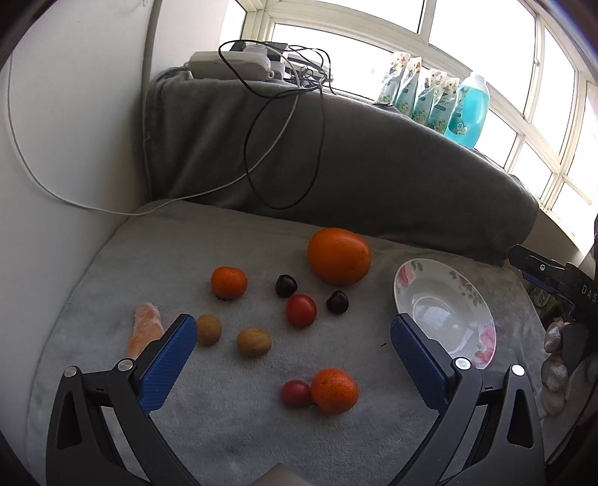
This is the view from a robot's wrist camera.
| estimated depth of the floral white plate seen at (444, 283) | 281 millimetres |
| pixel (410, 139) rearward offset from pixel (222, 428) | 142 millimetres |
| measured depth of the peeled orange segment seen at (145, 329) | 160 millimetres |
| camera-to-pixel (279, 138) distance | 282 millimetres |
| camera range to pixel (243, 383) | 164 millimetres |
